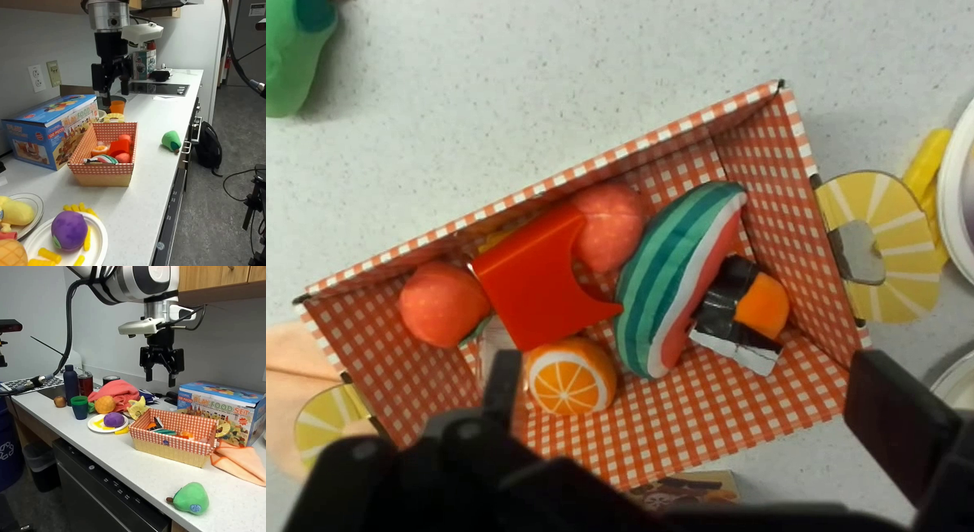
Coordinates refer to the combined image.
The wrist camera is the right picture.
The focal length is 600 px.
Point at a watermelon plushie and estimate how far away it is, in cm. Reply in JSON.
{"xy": [672, 279], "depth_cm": 34.3}
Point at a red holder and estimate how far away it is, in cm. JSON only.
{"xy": [541, 282], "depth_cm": 34.9}
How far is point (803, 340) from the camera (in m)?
0.373
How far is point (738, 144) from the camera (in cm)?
33.6
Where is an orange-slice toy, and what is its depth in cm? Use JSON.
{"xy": [573, 380], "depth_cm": 38.4}
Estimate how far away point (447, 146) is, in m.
0.381
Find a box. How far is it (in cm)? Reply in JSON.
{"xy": [795, 221], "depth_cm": 31.5}
